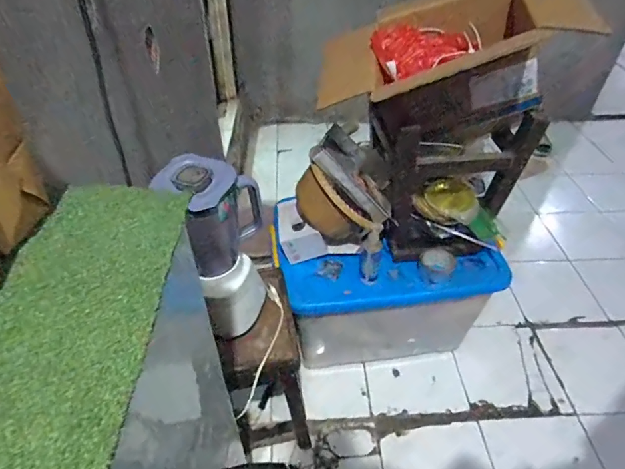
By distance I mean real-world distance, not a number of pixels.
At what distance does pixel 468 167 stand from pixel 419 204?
15.5 centimetres

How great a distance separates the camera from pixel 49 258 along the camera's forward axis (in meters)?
0.368

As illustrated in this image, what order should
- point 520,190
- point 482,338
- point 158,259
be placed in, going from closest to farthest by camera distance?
point 158,259 < point 482,338 < point 520,190

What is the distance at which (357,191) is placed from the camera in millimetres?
1048

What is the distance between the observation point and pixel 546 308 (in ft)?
6.208

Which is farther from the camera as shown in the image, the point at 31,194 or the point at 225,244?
the point at 225,244

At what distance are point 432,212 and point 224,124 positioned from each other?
1.449 metres

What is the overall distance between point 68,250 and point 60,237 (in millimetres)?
22

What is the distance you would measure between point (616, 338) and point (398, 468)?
3.002 feet

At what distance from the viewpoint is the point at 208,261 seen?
0.829 meters

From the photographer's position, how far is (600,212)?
7.103ft

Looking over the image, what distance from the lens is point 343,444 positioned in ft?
4.020

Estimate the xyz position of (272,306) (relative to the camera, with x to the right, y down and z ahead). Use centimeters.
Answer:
(-9.6, 17.4, 101.7)

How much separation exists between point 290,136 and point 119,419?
237.2 centimetres

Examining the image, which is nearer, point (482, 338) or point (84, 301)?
point (84, 301)

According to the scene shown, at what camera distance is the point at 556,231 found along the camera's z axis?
229.9 cm

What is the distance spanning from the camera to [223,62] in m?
2.301

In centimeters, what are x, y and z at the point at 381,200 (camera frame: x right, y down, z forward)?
(18.3, -9.0, 113.1)

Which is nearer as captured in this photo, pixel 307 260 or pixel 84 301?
pixel 84 301

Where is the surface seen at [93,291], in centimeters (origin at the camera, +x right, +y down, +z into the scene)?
(-17.7, 4.6, 34.2)

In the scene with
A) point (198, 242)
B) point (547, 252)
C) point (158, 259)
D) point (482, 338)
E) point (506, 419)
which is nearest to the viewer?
point (158, 259)

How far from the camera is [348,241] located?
119.6cm

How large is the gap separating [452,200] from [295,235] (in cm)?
43.3
